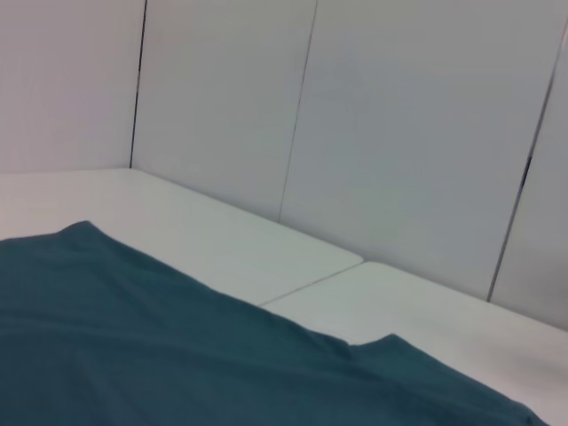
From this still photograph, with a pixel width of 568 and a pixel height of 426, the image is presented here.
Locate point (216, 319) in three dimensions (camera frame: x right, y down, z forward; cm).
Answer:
(-6.6, 10.9, 57.6)

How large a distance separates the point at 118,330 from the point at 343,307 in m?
0.285

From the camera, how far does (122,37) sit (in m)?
1.087

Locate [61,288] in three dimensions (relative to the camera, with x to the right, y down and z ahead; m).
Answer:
(-0.232, 0.077, 0.583)

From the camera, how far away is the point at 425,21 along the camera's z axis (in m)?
0.818

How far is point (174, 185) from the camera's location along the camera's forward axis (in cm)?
110.8

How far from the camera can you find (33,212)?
0.807 meters

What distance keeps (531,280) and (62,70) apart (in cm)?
86.5

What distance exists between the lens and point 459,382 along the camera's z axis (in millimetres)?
538

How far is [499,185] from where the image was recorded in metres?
0.785

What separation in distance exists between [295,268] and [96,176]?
50.1cm

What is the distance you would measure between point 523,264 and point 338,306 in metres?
0.294

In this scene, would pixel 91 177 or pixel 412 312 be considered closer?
pixel 412 312

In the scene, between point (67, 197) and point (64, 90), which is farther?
point (64, 90)

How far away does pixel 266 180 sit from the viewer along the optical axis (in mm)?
1010

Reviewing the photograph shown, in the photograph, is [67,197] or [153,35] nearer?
[67,197]

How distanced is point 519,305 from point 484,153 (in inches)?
8.88

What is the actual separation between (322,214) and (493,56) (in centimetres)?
36.5

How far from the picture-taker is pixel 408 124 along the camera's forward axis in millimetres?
849

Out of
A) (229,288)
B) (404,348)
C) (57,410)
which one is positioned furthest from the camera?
(229,288)

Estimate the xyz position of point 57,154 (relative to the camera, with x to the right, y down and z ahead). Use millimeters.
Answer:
(-420, -118, 1037)

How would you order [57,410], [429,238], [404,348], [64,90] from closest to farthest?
[57,410], [404,348], [429,238], [64,90]

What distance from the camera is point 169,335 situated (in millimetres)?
529
